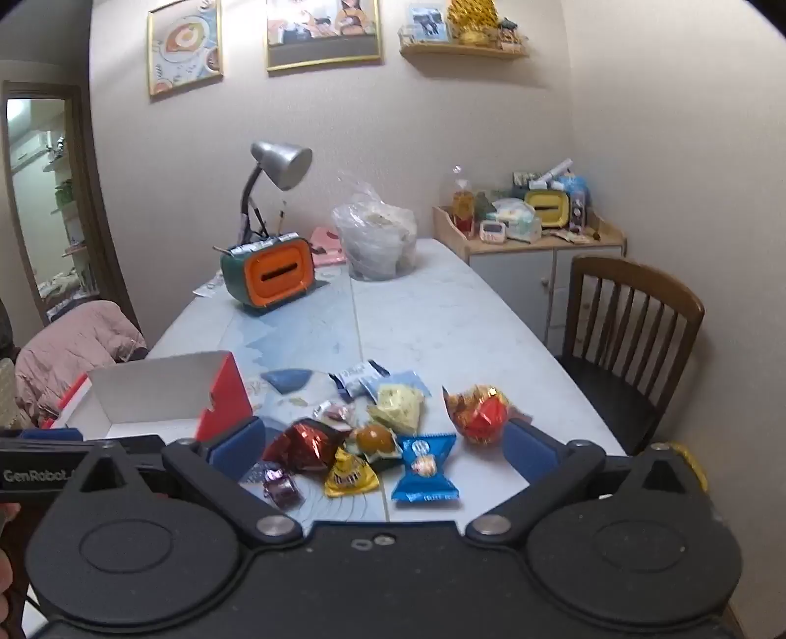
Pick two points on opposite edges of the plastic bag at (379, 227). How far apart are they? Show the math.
Physical size ≈ 20.8 cm
Endpoints: (335, 224), (416, 230)
Size in pixels = √((416 - 335)² + (230 - 224)²) = 81 px
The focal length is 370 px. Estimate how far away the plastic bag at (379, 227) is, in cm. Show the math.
Depth = focal length × physical size / size in pixels = 370 × 20.8 / 81 = 95.0 cm
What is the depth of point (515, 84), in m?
1.054
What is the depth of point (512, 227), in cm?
103.5
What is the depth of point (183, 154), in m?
1.038
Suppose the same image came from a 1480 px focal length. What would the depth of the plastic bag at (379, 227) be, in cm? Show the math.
Depth = focal length × physical size / size in pixels = 1480 × 20.8 / 81 = 380.0 cm
